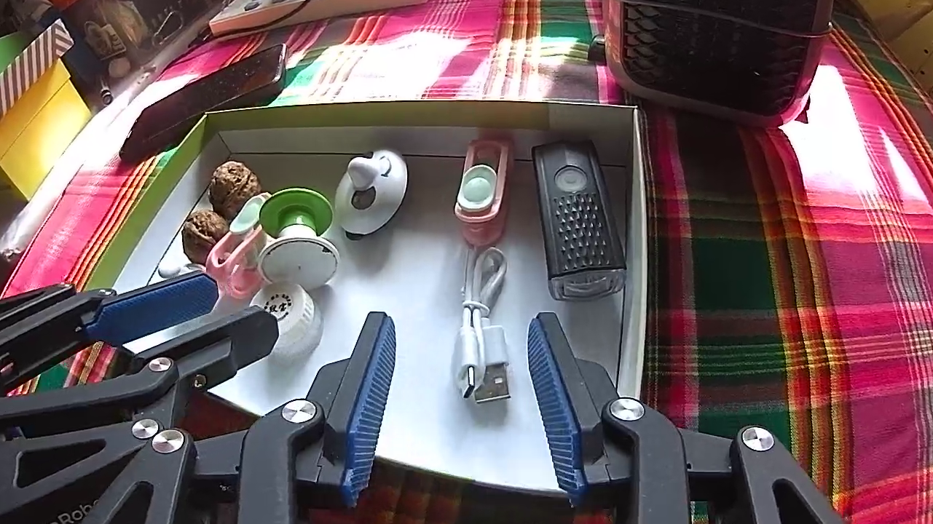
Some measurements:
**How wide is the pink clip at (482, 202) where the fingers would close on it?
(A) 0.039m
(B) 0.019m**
B

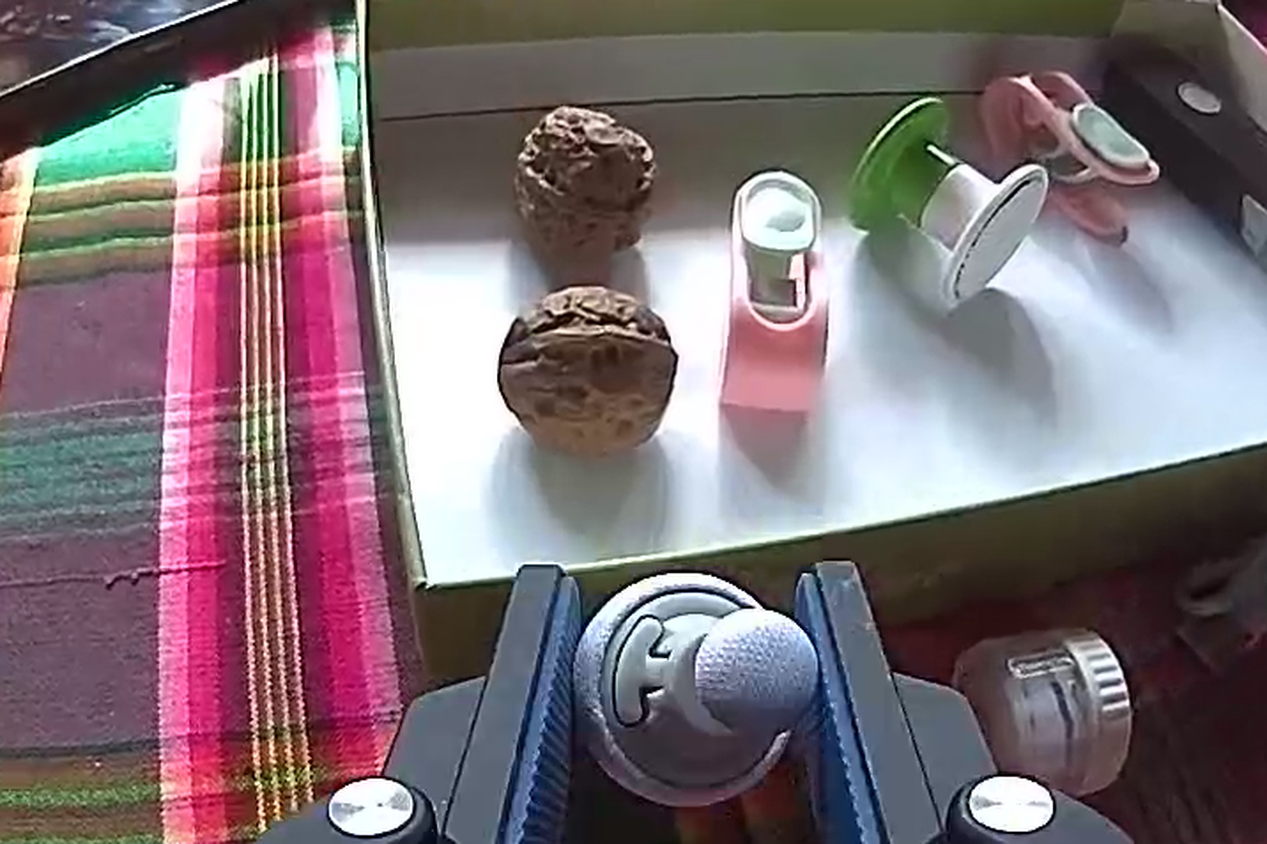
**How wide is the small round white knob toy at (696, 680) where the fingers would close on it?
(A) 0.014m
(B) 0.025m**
B

